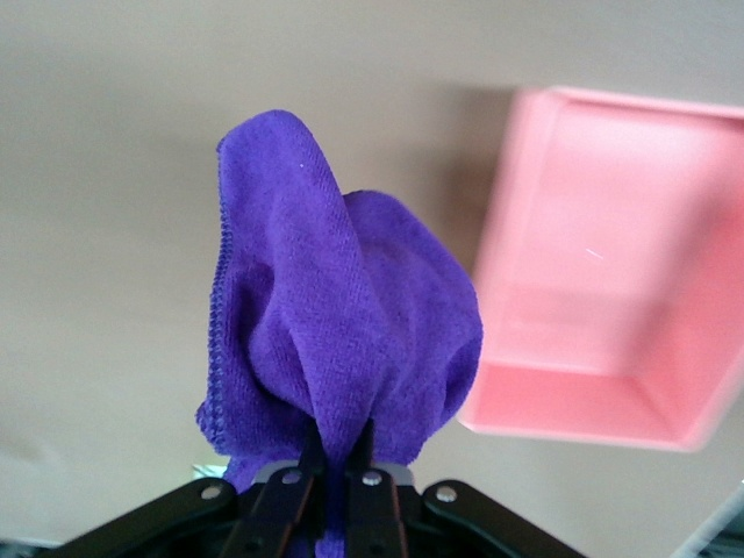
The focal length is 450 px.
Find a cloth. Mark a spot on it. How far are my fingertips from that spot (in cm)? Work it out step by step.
Where the fingertips would meet: pixel (345, 444), depth: about 16.4 cm
Cloth: pixel (338, 337), depth: about 12.8 cm
Forward = object depth - fingertip depth = 12.8 - 16.4 = -3.6 cm
Right of the fingertips: about 0.1 cm
Down from the fingertips: about -4.4 cm
Total distance = sqrt(forward^2 + right^2 + down^2) = sqrt((-3.6)^2 + 0.1^2 + (-4.4)^2) = 5.7 cm
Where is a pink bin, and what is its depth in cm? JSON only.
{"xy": [605, 292], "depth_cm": 48.3}
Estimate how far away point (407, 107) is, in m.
0.40
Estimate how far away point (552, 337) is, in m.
0.51
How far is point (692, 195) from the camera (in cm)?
42.9
